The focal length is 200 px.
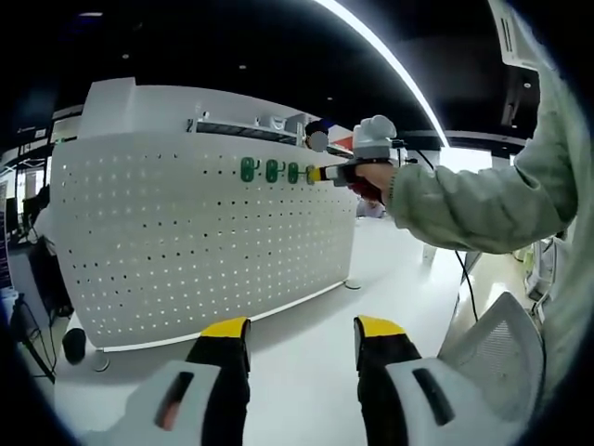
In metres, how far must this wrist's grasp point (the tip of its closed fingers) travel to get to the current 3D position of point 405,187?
0.213

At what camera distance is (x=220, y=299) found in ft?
1.093

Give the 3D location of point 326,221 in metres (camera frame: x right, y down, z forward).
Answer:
(0.065, -0.014, 0.485)

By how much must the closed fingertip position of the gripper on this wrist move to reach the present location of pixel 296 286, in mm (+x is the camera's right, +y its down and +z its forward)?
(-6, 93, 335)

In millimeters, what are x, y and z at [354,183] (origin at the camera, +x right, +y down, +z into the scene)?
(94, -76, 328)

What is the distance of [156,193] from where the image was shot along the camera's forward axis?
233 millimetres

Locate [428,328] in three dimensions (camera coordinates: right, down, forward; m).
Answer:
(0.300, 0.236, 0.341)

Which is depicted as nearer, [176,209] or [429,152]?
[176,209]

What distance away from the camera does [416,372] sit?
0.153ft

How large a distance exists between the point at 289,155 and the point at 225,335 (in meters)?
0.354

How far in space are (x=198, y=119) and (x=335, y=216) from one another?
209.1cm

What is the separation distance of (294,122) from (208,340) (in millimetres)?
3189

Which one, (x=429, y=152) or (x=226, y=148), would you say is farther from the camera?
(x=429, y=152)

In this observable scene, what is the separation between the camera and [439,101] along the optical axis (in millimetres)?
2392

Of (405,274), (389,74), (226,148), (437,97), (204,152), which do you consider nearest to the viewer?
(204,152)

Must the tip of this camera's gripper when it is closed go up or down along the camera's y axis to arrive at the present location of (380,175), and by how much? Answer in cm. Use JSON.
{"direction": "up", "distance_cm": 13.1}

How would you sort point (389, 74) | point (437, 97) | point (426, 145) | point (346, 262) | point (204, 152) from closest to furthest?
point (204, 152) → point (346, 262) → point (389, 74) → point (437, 97) → point (426, 145)

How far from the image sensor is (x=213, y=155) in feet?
0.922

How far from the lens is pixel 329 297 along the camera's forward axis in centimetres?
50.8

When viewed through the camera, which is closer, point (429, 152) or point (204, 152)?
point (204, 152)

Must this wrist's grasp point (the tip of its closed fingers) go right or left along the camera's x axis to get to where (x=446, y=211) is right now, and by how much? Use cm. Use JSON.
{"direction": "right", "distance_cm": 19.8}

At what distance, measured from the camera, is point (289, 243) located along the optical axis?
16.57 inches

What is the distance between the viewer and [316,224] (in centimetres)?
46.5

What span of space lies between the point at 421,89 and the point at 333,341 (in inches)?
125.55

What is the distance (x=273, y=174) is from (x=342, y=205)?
234 mm

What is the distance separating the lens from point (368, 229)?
144.3 cm

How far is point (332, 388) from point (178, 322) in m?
0.288
